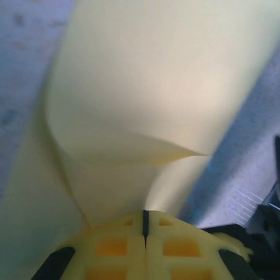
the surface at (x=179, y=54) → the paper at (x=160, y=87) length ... 0.013 meters
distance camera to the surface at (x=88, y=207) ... 0.070 meters
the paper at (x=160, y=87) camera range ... 0.072 meters
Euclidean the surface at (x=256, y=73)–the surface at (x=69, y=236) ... 0.127 meters
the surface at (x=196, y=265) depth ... 0.056 meters
